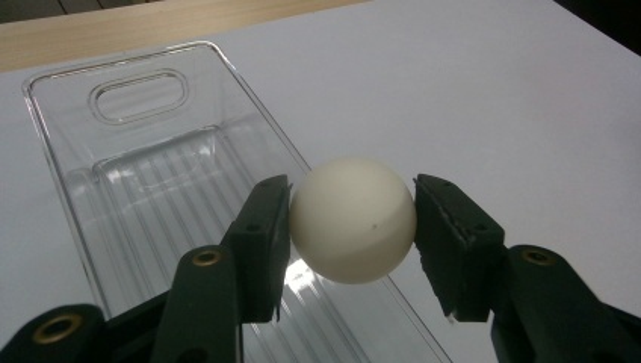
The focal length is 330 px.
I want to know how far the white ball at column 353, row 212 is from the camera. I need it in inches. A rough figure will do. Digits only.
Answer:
3
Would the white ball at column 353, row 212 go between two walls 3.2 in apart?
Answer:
yes
